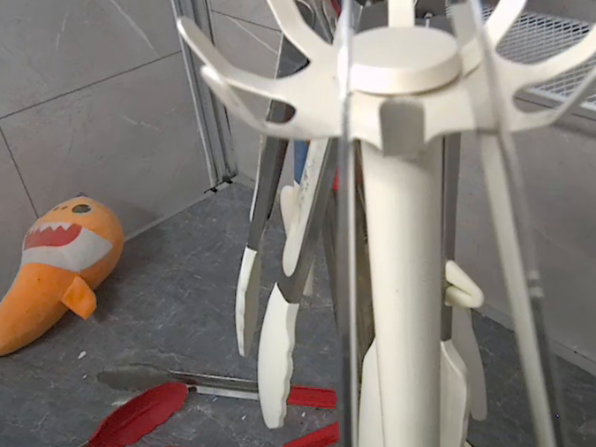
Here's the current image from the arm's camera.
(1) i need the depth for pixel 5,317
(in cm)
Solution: about 67.8 centimetres
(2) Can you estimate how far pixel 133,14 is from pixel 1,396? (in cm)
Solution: about 47.1 centimetres
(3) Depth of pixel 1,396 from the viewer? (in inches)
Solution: about 25.1 inches
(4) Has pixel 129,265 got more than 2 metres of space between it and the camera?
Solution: no
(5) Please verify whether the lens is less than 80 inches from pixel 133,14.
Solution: yes
